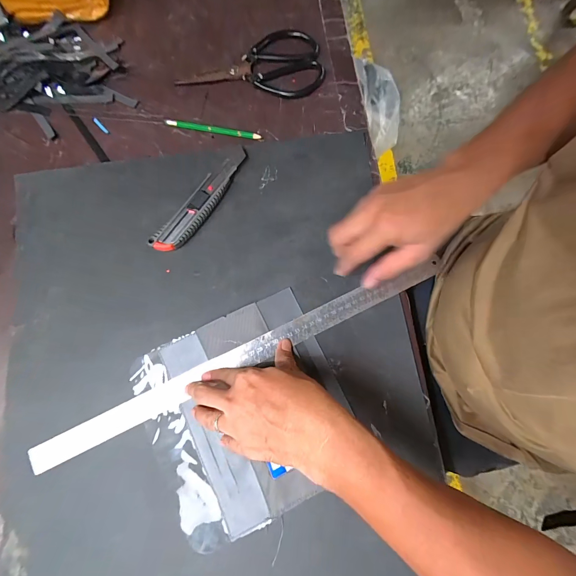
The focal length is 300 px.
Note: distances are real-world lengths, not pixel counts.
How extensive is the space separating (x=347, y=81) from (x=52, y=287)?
1.626 feet

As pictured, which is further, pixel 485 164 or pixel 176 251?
pixel 176 251

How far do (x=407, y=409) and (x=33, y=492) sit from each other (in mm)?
425

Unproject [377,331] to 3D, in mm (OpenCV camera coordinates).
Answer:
(107, 52, 363)

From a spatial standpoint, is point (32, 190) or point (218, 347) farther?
point (32, 190)

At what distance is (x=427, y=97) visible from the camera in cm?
138.0

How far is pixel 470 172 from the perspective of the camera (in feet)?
0.924

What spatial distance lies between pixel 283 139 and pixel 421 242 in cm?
25.2

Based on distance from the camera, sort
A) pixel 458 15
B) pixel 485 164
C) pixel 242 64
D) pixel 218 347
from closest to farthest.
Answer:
1. pixel 485 164
2. pixel 218 347
3. pixel 242 64
4. pixel 458 15

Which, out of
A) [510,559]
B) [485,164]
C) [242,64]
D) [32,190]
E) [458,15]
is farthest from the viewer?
[458,15]

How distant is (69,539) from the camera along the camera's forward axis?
32.0 cm

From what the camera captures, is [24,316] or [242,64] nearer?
[24,316]

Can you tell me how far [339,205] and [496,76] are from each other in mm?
1664

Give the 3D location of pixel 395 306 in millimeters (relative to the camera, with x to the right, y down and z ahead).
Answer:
(132, 23, 372)

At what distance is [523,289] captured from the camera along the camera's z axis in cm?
28.0

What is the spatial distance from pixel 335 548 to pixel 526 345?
0.280 metres

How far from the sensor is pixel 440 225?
0.290 metres

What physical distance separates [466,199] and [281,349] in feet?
0.794

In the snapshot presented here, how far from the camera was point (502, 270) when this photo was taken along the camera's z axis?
30.4 cm

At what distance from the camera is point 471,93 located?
1.419m

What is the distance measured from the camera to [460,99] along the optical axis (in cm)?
138.0

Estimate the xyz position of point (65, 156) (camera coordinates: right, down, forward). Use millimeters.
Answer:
(-313, -185, 425)

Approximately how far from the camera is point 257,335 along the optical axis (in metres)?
0.365
